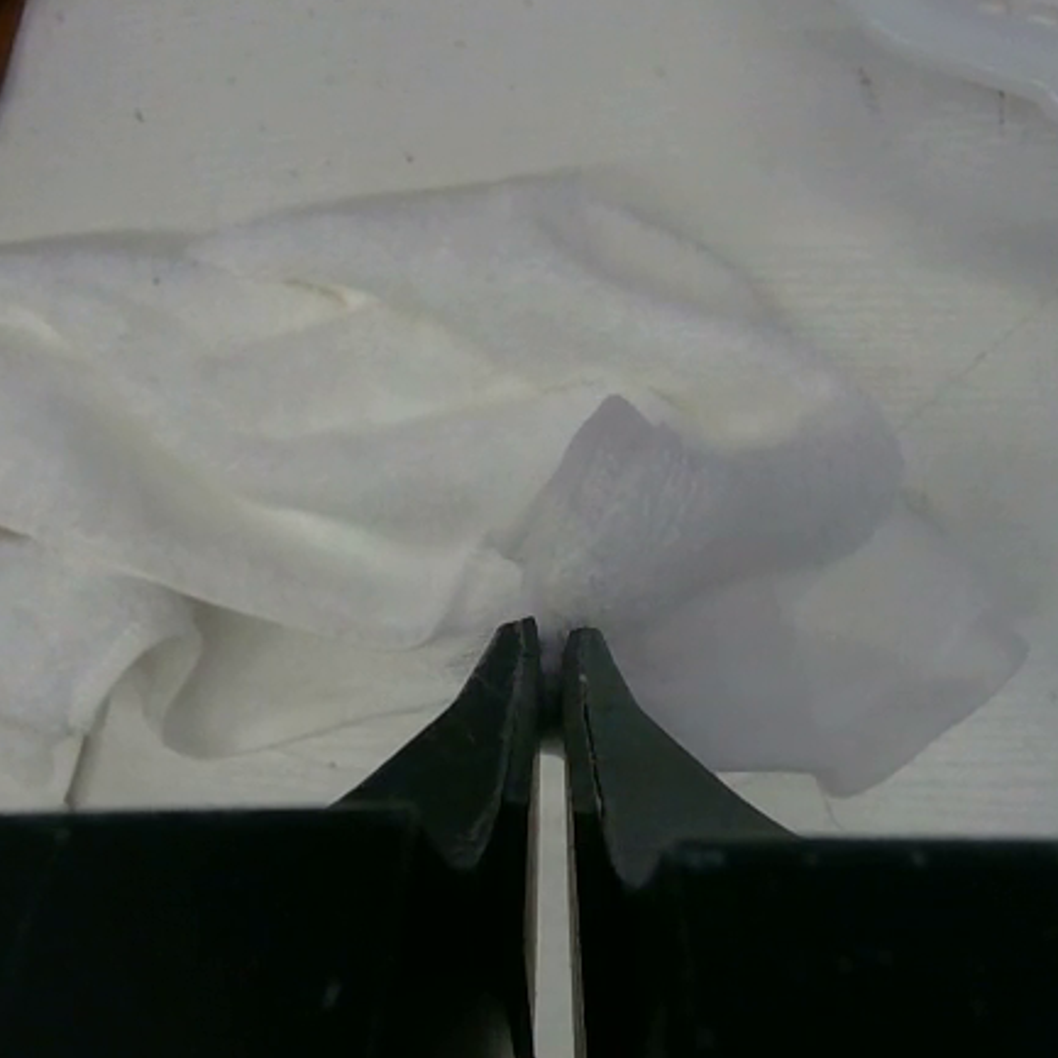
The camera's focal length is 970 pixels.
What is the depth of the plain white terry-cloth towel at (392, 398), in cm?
34.2
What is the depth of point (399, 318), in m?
0.32
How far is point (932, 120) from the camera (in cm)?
30.1
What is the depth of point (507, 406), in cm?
31.0
